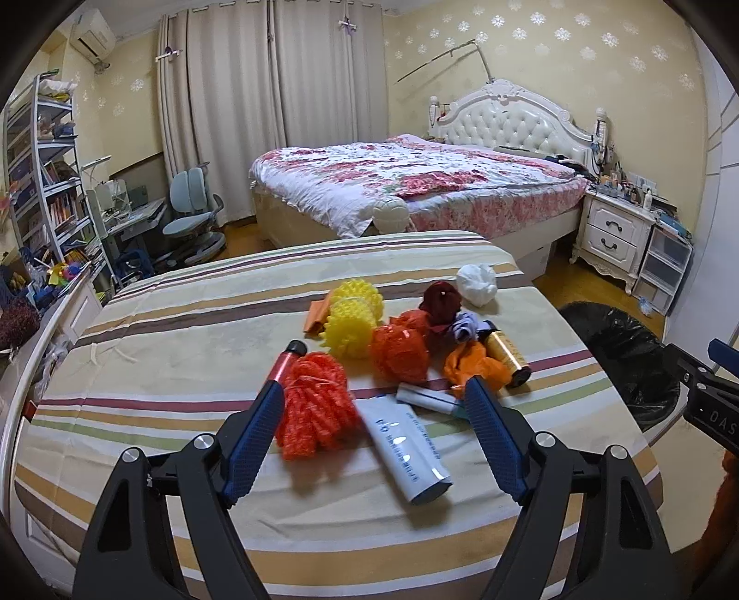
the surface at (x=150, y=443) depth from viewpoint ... 0.17 m
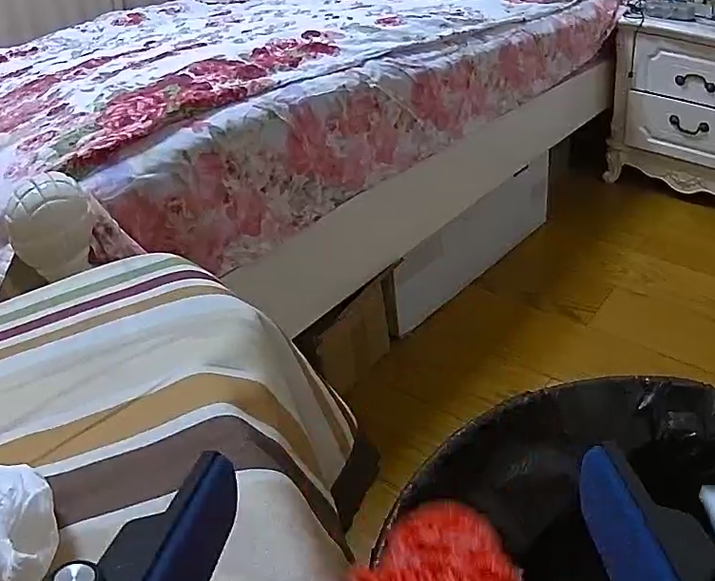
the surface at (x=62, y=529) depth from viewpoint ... 0.20 m
